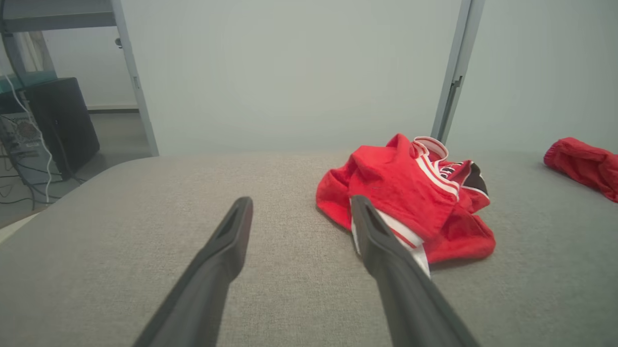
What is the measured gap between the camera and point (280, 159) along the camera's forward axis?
0.494 meters

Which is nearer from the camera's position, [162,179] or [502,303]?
[502,303]

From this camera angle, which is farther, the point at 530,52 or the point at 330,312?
the point at 530,52

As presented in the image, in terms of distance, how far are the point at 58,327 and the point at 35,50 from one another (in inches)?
135.24

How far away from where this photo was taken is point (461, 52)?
78.2cm

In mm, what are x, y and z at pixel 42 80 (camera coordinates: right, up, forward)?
(-1289, 454, 1135)

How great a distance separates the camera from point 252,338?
19.6 centimetres

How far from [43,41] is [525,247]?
147.09 inches

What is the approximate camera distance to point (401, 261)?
7.1 cm

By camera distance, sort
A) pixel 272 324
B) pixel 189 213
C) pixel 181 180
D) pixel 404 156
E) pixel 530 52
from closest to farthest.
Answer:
pixel 272 324 < pixel 404 156 < pixel 189 213 < pixel 181 180 < pixel 530 52

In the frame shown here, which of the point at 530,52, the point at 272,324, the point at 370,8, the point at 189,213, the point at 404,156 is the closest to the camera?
the point at 272,324

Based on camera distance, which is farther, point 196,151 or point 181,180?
point 196,151

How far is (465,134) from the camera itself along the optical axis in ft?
2.956

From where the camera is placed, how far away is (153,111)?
79.0cm

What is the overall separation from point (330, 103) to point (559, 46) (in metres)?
0.753

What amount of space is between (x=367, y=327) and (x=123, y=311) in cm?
21.7

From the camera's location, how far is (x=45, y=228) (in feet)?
1.031

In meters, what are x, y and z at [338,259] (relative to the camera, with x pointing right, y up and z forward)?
(0.031, -0.092, 0.261)

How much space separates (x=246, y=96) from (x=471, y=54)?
71.3cm

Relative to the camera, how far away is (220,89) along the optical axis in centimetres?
77.3

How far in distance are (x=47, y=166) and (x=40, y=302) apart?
1346 millimetres

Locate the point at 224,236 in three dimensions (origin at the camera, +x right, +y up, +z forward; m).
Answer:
(-0.029, -0.021, 0.082)

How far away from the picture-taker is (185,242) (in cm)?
27.7
